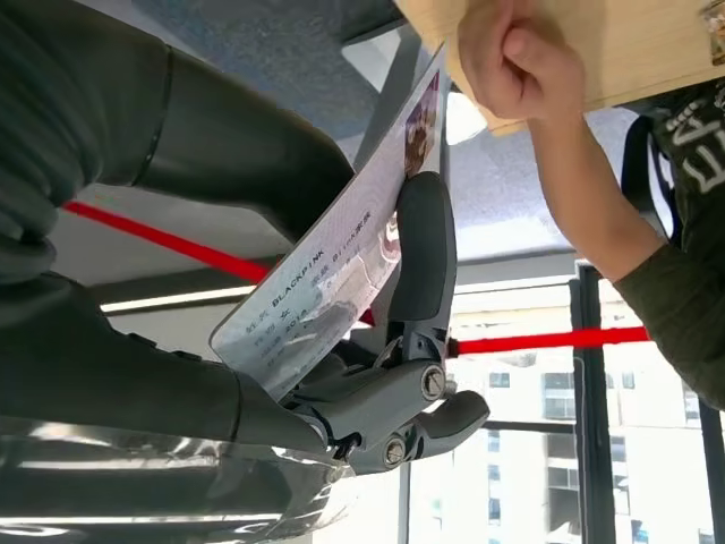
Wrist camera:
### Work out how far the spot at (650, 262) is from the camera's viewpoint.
57.0 cm

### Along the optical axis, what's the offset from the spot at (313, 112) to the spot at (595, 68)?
-138.5 cm

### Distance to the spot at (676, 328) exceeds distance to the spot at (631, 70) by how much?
15.7 cm

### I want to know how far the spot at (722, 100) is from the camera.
58.7 cm

